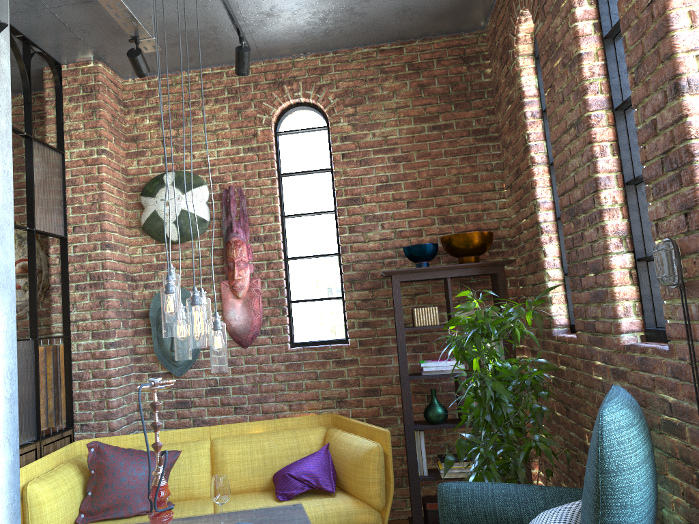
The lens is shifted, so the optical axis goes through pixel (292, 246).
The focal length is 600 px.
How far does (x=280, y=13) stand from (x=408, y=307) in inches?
82.2

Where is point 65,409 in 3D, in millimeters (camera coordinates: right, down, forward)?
(-1486, 1068, 3952)

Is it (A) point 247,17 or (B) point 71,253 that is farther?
(B) point 71,253

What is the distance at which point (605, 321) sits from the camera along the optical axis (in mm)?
2517

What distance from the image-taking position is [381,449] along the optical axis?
3334 millimetres

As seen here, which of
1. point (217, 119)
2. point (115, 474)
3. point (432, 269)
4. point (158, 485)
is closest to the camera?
point (158, 485)

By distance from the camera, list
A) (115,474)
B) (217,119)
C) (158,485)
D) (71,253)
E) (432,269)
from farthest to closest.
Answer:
(217,119) → (71,253) → (432,269) → (115,474) → (158,485)

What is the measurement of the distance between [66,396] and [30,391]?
0.46 metres

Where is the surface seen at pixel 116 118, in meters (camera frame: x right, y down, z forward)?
(-1.28, -0.93, 4.38)

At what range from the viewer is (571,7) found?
256 cm

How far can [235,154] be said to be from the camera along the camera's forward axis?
4.36 metres

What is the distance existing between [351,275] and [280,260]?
1.69 ft

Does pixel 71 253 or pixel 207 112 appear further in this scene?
pixel 207 112

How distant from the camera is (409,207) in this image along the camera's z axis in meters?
4.15

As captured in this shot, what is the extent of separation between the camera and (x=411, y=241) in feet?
13.5

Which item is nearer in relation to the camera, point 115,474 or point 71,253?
point 115,474

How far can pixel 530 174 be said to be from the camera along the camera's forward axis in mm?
3412

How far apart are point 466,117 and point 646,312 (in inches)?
84.5

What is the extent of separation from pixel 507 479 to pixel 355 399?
145 centimetres

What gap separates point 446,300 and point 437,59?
1704 mm

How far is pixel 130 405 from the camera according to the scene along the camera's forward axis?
4.15m

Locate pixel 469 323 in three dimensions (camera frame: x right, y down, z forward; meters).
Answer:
(0.82, 0.36, 2.79)

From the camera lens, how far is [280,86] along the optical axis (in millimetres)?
4374
